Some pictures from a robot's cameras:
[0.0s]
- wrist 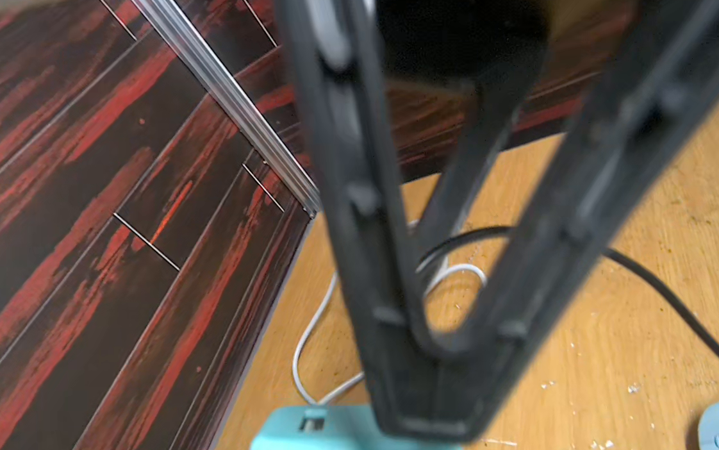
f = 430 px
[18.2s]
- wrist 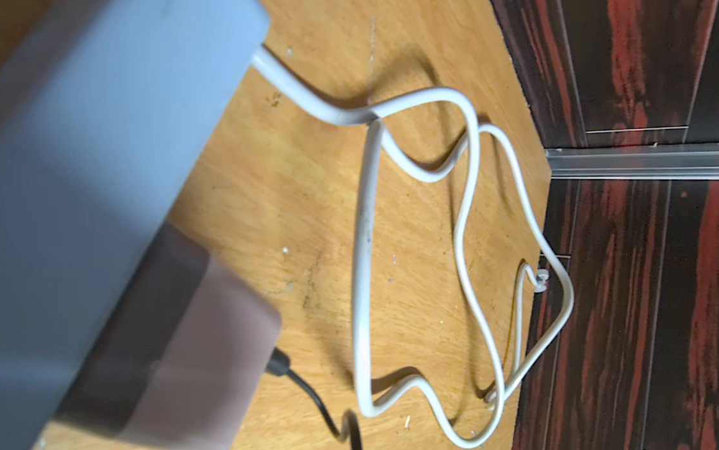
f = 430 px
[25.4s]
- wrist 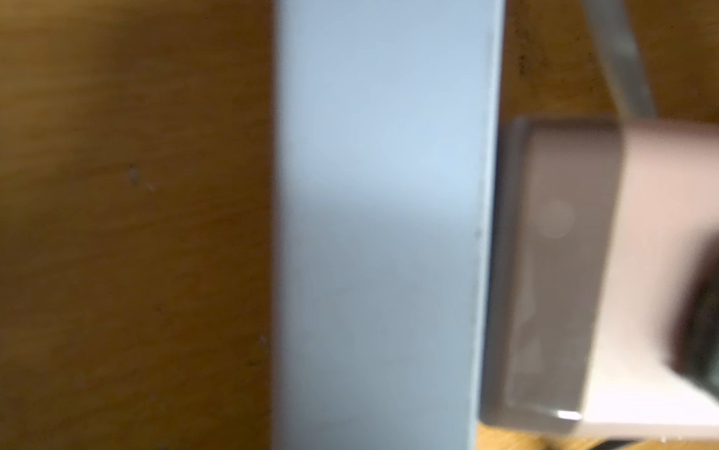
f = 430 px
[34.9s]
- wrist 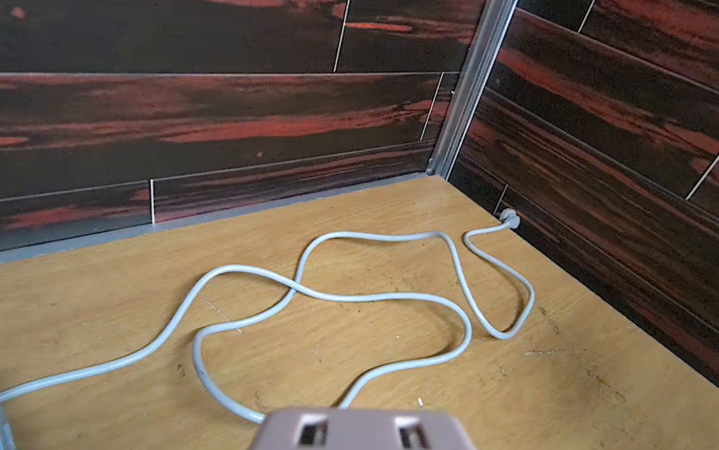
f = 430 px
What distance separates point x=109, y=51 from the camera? approx. 0.378 meters
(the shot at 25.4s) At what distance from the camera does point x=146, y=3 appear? approx. 0.086 meters
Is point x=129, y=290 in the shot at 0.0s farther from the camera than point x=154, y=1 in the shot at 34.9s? yes
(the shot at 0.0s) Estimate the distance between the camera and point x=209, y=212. approx. 0.655 meters
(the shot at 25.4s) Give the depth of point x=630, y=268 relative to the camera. approx. 0.061 meters
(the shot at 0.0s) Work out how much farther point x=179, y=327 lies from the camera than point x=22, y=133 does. approx. 0.101 meters
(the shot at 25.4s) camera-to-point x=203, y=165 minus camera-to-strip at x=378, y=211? approx. 0.040 meters
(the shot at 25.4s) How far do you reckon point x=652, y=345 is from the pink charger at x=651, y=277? approx. 0.009 meters
